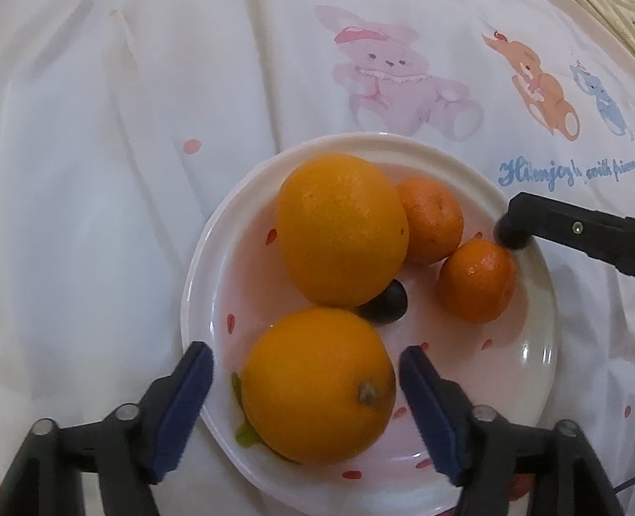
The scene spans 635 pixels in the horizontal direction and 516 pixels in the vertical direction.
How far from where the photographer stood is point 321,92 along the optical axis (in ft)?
0.606

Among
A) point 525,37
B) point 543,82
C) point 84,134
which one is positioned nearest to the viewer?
point 84,134

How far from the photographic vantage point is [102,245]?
5.23 inches

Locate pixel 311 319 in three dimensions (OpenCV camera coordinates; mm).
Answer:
(-2, 21, 110)

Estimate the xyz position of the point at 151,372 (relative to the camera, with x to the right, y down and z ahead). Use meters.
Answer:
(-0.073, 0.050, 0.120)

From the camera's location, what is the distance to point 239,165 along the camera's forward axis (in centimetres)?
16.1

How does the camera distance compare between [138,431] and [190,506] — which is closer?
[138,431]

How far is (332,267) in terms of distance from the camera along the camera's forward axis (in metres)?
0.116

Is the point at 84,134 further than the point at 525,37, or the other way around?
the point at 525,37

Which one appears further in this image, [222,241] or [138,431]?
[222,241]

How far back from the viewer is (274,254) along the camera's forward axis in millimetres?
152

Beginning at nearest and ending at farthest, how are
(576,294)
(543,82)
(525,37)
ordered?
(576,294)
(543,82)
(525,37)

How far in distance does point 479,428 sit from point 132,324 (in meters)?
0.140

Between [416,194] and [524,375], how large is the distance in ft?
0.388

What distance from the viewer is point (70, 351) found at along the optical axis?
11.1cm

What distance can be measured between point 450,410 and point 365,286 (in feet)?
0.199

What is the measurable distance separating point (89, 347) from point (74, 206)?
0.077 m

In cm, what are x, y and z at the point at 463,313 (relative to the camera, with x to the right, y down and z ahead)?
(7.4, 2.7, 14.6)

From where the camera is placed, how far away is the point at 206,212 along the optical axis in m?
0.150

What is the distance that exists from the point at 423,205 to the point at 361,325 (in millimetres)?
68

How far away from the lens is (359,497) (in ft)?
0.364

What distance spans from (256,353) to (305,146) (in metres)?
0.102

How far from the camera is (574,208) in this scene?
0.105m
